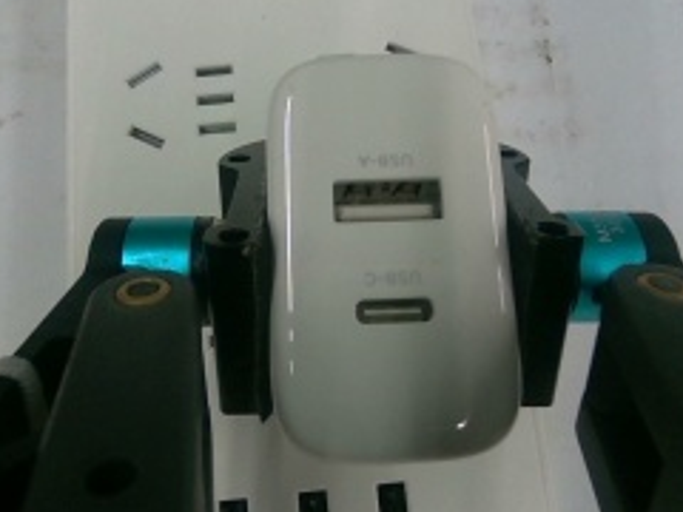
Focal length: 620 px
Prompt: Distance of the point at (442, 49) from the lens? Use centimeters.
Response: about 12.7 centimeters

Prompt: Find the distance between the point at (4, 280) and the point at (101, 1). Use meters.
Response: about 0.069 meters

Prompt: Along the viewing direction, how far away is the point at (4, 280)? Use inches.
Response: about 5.7 inches

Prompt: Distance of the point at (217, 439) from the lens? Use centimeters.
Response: about 11.2 centimeters

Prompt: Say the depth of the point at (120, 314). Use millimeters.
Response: about 71 millimeters

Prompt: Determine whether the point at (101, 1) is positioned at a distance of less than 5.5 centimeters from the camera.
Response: no

